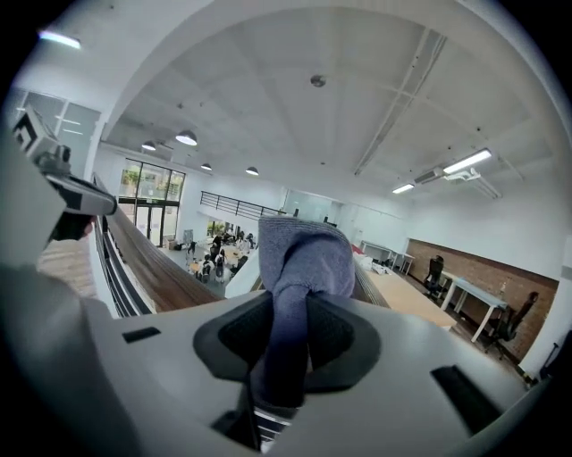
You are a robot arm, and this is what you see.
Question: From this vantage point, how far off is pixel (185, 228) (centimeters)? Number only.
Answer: 736.0

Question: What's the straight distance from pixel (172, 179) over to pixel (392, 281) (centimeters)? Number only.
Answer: 942.4

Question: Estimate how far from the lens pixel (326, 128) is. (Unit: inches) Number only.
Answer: 128.1

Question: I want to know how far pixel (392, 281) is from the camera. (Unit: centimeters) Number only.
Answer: 110.2

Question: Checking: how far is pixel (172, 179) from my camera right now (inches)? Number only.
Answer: 235.8

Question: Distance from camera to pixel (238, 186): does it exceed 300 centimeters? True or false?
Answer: True.

